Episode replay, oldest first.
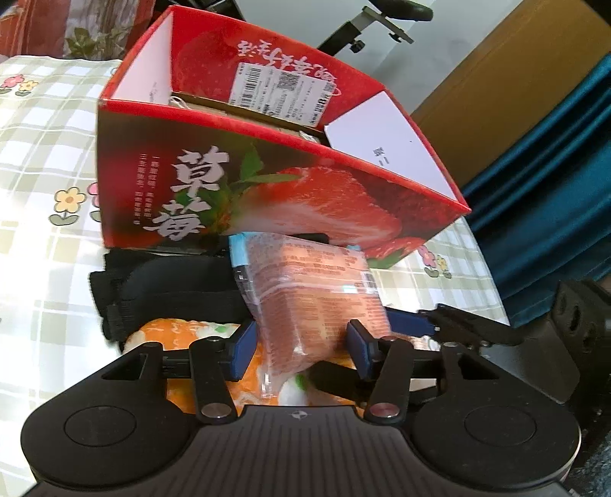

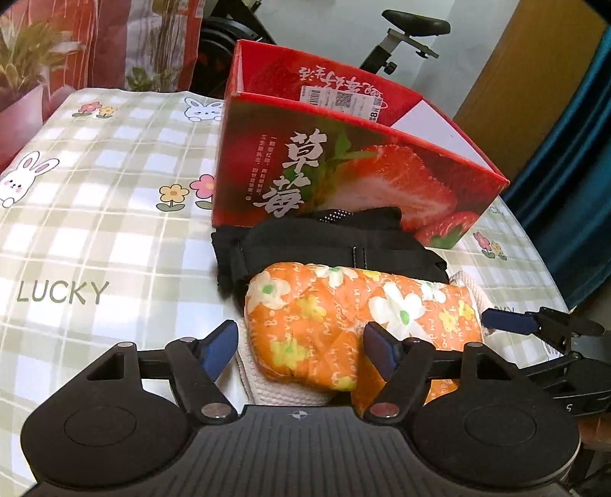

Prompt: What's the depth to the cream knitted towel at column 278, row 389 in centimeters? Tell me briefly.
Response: Maybe 14.6 cm.

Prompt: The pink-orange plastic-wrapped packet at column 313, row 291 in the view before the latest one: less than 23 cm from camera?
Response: Yes

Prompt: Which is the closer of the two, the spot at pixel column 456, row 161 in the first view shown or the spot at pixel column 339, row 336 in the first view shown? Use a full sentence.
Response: That's the spot at pixel column 339, row 336 in the first view shown.

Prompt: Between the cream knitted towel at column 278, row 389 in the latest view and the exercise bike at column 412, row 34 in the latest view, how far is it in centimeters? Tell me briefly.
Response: Straight line: 107.5 cm.

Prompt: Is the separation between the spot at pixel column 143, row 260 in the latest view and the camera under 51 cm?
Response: Yes

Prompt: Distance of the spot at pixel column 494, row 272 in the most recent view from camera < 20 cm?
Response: No

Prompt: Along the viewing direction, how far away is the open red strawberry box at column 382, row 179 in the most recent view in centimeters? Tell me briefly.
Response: Somewhere near 23.4 cm.

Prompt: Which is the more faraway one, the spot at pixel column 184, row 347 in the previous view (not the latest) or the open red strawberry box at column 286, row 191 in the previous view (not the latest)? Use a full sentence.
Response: My answer is the open red strawberry box at column 286, row 191 in the previous view (not the latest).

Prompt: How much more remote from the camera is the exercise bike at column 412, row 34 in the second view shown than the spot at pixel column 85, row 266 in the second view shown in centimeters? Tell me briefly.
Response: That's about 50.6 cm.

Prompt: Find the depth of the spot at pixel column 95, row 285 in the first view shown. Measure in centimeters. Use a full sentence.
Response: The camera is 13.7 cm from the spot at pixel column 95, row 285 in the first view shown.

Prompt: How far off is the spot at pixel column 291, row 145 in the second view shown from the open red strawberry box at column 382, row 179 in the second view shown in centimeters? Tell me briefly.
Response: Best guess: 8.7 cm.

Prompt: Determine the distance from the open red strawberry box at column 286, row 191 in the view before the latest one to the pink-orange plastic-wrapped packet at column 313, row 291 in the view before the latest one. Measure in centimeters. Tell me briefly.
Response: 6.3 cm or so.

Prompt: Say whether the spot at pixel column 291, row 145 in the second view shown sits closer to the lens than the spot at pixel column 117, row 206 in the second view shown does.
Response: Yes

